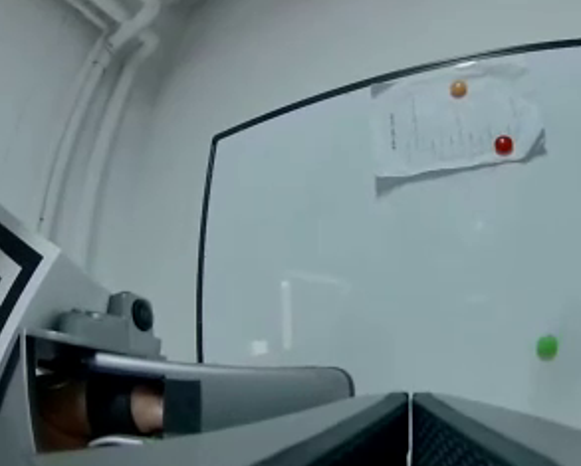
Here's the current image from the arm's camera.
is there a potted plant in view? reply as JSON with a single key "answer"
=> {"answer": "no"}
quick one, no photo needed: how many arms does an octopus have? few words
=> Eight arms
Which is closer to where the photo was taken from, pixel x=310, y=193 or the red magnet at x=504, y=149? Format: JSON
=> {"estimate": "red magnet at x=504, y=149"}
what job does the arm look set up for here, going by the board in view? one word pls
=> Magnets
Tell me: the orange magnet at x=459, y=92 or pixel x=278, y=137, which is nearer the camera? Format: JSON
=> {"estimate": "orange magnet at x=459, y=92"}
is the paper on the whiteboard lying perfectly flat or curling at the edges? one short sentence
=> The paper is creased and curling at its edges.
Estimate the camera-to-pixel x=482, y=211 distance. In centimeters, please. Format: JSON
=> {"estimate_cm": 38.2}
